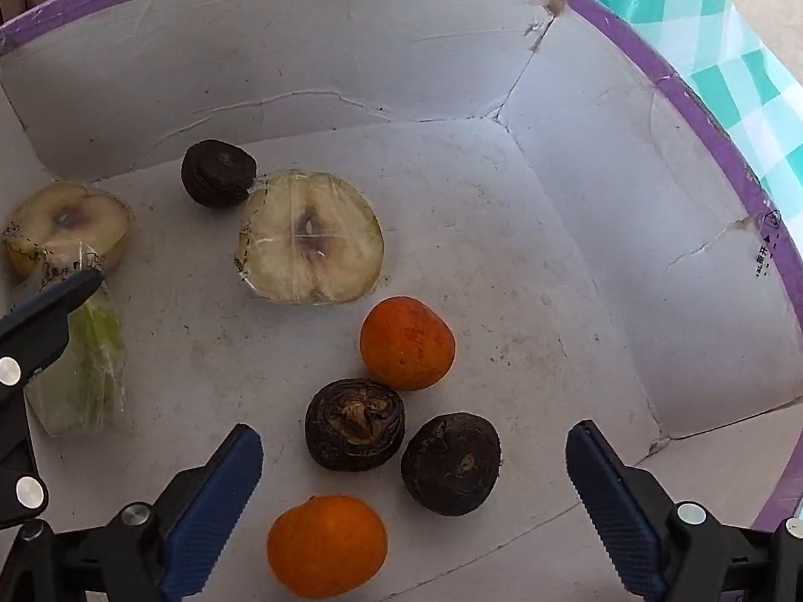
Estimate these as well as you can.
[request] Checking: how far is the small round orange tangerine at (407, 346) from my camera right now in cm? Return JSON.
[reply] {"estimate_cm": 15.3}
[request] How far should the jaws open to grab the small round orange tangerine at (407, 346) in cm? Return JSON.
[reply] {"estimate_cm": 3.7}
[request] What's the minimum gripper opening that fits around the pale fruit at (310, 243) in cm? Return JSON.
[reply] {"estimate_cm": 6.0}
